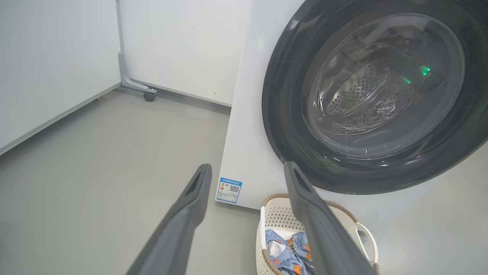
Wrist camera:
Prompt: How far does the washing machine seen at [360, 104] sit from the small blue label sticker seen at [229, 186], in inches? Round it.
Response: About 16 in apart.

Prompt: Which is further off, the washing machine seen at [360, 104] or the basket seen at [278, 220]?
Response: The basket is deeper.

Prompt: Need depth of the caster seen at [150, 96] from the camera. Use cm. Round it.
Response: Maybe 101 cm.

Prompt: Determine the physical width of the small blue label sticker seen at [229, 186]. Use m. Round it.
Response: Looks like 0.06 m.

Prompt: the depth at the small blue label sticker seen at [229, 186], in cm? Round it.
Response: I'd say 55 cm.

